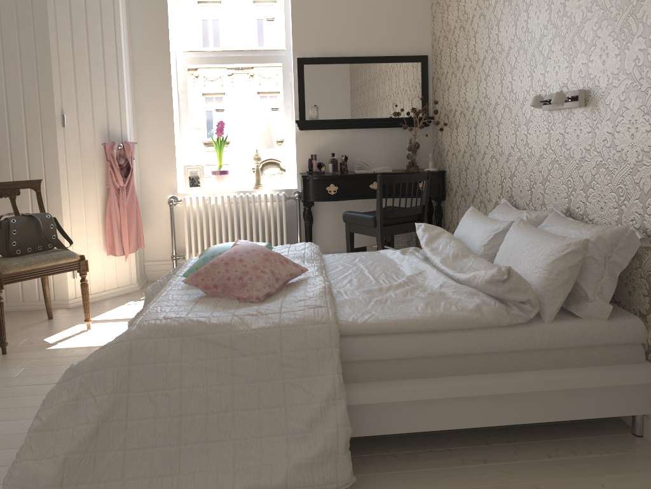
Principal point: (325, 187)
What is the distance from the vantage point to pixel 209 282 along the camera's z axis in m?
2.17

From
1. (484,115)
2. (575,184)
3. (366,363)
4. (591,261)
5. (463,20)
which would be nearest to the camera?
(366,363)

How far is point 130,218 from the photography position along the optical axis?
4.13m

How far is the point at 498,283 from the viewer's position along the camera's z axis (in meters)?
1.98

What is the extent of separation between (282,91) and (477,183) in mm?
1900

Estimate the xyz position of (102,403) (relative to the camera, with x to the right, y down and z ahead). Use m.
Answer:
(-0.68, 0.66, 1.71)

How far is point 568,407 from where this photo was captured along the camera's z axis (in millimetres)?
1929

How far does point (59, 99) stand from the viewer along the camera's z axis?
12.2 feet

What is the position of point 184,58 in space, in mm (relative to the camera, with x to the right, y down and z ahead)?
(-1157, -1064, 4610)

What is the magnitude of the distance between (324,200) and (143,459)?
8.60 feet

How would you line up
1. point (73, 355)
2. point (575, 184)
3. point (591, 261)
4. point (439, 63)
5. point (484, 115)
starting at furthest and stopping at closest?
point (439, 63), point (484, 115), point (73, 355), point (575, 184), point (591, 261)

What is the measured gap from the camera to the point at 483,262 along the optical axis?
2.34m

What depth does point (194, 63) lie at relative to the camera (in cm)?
462

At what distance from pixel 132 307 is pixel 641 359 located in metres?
3.03

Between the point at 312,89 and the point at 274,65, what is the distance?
0.45m

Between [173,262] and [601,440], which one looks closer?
[601,440]

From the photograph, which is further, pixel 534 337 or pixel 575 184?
pixel 575 184

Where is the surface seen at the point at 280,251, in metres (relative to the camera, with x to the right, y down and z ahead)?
(-0.23, 0.32, 2.81)

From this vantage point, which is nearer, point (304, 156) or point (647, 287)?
point (647, 287)

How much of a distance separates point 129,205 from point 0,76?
118 cm

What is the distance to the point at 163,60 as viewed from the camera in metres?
4.36

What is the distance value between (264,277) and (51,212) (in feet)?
7.58

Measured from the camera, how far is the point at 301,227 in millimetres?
4574
